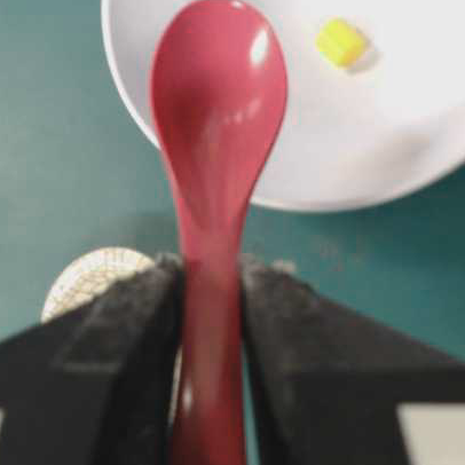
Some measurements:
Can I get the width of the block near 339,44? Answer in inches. 0.7 inches.
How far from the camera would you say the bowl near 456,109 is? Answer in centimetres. 25.8 centimetres.
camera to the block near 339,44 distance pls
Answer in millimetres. 277 millimetres.
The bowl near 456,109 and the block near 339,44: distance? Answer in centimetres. 5.0 centimetres.
